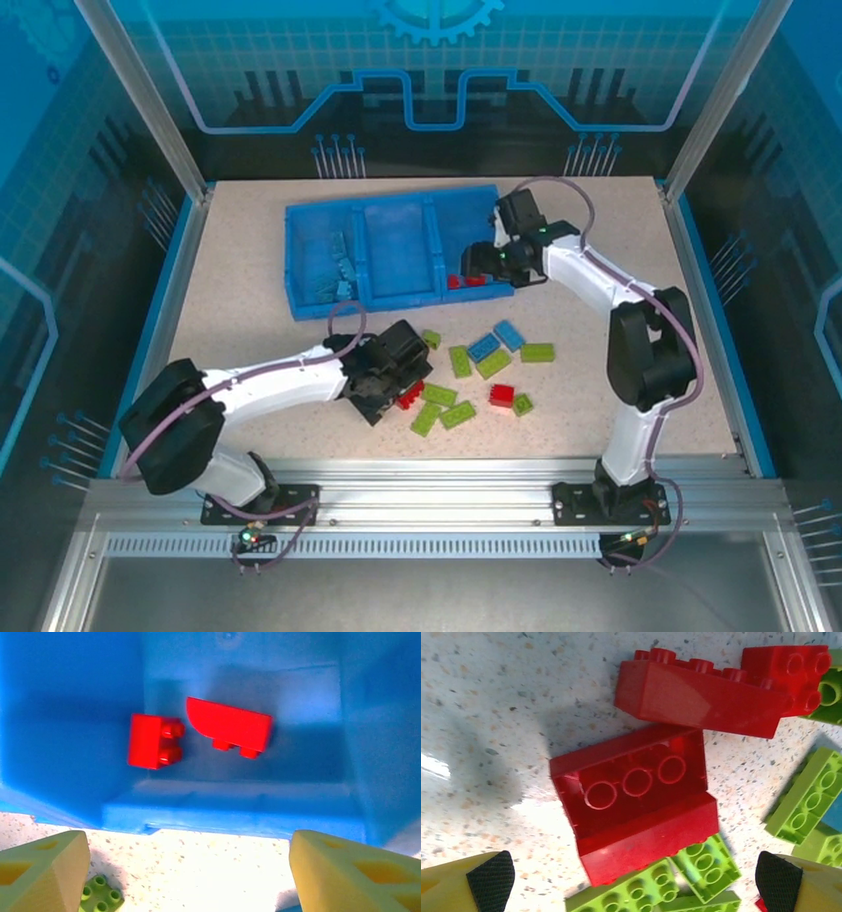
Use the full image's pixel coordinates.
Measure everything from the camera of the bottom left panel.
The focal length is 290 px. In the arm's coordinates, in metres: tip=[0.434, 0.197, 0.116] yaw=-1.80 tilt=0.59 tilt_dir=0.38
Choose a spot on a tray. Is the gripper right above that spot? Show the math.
Tray: pixel (242, 811)
Spot straight below the gripper: (225, 810)
Error right in the picture ≈ 0.008 m
Error up in the picture ≈ 0.000 m
Picture right, in the arm's axes = (cos(yaw), sin(yaw)) = (cos(-1.80), sin(-1.80)) = (-0.227, -0.974)
Picture up, in the arm's axes = (-sin(yaw), cos(yaw)) = (0.974, -0.227)
Move = error right × picture right + error up × picture up = 0.008 × (-0.227, -0.974) + 0.000 × (0.974, -0.227) = (-0.002, -0.008) m
Target = tip + move = (0.434, 0.197) + (-0.002, -0.008) = (0.432, 0.189) m
Length of the move = √((-0.002)² + (-0.008)²) = 0.008 m
Lined up (within 0.02 m)? 0.008 < 0.02, so yes
